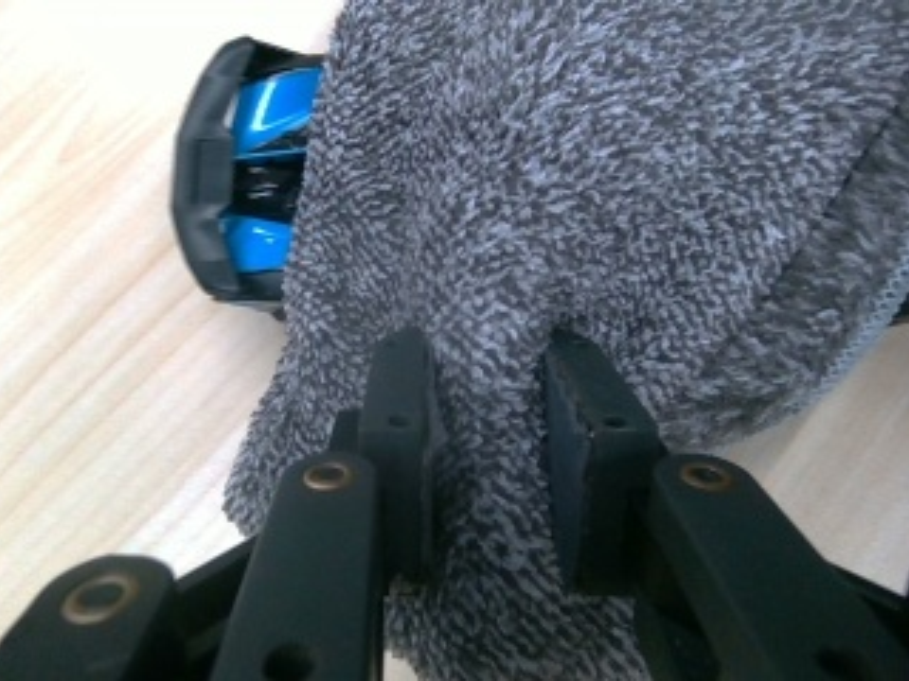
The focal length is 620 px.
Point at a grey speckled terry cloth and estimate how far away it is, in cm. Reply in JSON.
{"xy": [668, 177], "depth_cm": 9.5}
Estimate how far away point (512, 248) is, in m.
0.097
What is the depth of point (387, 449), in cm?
7.5
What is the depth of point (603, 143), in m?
0.096
